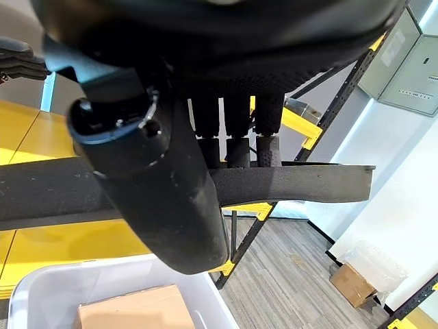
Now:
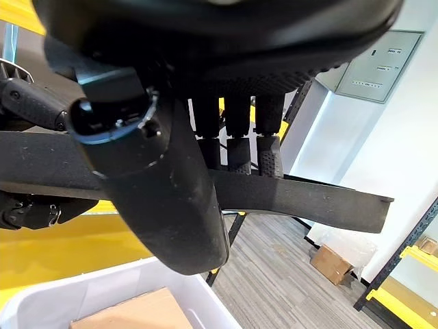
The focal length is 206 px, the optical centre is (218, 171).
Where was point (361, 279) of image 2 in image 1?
[385, 305]
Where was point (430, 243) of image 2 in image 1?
out of view
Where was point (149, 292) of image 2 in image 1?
[158, 286]
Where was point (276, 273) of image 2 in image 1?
[291, 285]
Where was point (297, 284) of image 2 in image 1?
[312, 300]
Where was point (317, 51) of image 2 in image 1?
on the gripper
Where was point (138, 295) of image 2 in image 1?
[147, 288]
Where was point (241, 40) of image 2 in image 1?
on the gripper
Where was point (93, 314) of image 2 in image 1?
[102, 300]
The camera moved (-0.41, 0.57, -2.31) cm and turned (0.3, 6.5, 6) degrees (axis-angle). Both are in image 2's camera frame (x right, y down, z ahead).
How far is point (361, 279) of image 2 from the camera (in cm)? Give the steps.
Match in image 1: (385, 305)
Lens distortion: small
Corrected for the turn = (385, 305) rotated by (-0.3, -6.5, -6) degrees = (361, 280)
Parallax in y = 280 - 279 = 1 px, too small to triangulate
Depth ≈ 159.5 cm
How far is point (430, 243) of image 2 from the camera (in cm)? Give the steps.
Match in image 1: out of view, so can't triangulate
Depth ≈ 117.2 cm
